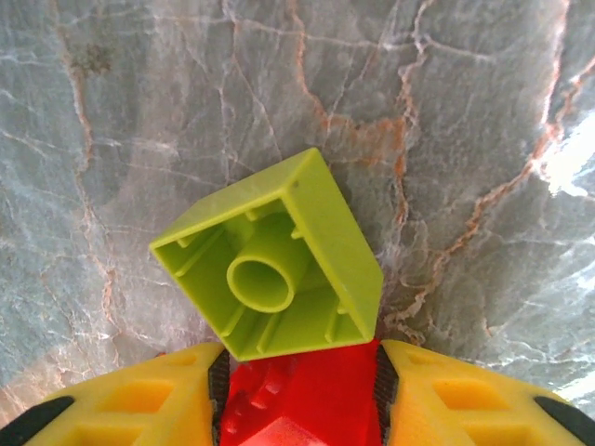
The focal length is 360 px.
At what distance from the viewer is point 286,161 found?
7.3 centimetres

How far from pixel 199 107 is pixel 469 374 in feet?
0.25

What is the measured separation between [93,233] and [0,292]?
0.236 feet

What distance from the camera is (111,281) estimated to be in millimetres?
116

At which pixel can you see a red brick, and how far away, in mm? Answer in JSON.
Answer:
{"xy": [297, 404], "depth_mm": 81}

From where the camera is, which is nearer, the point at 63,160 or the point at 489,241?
the point at 489,241

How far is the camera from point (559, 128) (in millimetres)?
58

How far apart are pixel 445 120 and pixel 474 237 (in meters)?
0.03

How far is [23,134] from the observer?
3.75 inches

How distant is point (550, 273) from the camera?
0.07m

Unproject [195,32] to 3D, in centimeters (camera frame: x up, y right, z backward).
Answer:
(3.6, -2.0, -6.8)

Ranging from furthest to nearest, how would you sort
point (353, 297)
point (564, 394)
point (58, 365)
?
point (58, 365)
point (564, 394)
point (353, 297)

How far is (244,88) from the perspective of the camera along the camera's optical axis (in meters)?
0.07

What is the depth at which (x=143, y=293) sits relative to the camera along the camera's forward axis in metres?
0.11

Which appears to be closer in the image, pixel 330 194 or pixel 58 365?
pixel 330 194

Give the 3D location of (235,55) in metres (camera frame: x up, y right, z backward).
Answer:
(0.031, -0.012, -0.068)

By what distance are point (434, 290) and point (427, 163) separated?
0.03 m

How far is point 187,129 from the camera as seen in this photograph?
79 millimetres
